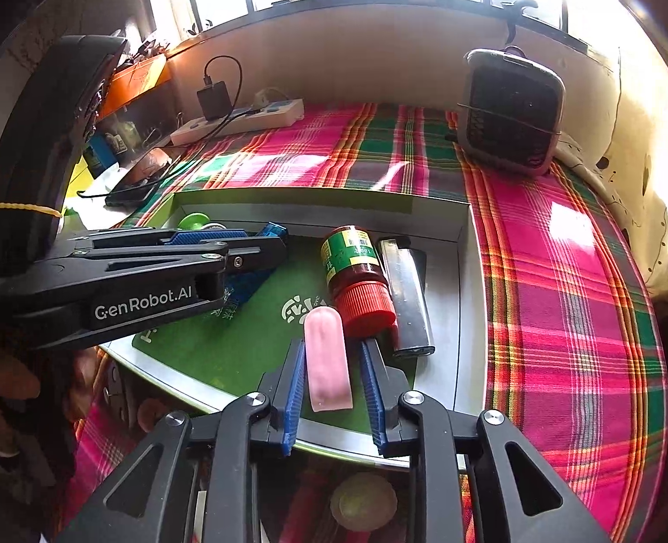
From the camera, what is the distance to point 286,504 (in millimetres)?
90

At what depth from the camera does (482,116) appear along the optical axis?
0.698ft

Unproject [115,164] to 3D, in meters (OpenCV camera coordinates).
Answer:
(-0.336, -0.169, 0.285)

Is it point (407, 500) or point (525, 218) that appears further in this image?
point (525, 218)

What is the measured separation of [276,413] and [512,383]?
0.12 m

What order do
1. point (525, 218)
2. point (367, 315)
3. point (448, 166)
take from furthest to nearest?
1. point (448, 166)
2. point (525, 218)
3. point (367, 315)

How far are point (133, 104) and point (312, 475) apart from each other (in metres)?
0.69

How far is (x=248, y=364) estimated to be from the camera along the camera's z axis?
0.14 metres

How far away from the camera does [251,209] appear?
0.654ft

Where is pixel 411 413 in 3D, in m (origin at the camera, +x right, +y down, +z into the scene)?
(0.024, 0.044, 0.072)

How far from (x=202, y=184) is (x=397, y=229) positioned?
22.8 centimetres

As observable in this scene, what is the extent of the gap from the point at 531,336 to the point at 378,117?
0.36 metres

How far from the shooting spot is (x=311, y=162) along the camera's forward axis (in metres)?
0.27

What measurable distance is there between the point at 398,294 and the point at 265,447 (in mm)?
105

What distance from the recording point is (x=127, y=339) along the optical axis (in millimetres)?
153

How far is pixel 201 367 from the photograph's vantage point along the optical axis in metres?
0.14

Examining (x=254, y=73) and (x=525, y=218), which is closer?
(x=525, y=218)

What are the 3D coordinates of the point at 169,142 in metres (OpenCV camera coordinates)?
(-0.358, -0.287, 0.454)

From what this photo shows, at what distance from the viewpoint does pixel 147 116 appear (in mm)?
431

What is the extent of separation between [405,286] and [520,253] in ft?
0.35

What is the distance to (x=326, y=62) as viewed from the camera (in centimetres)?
36.8

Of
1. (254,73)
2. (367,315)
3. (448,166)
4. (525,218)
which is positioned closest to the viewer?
(367,315)
